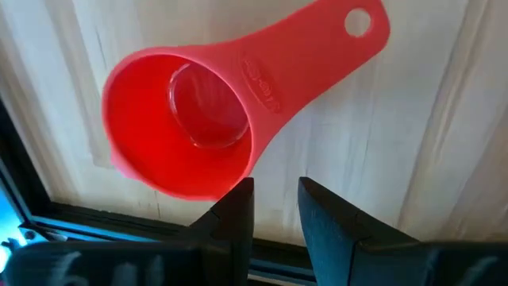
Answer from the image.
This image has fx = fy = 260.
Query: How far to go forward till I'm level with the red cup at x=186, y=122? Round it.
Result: 7 centimetres.
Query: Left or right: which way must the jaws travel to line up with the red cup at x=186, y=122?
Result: Left.
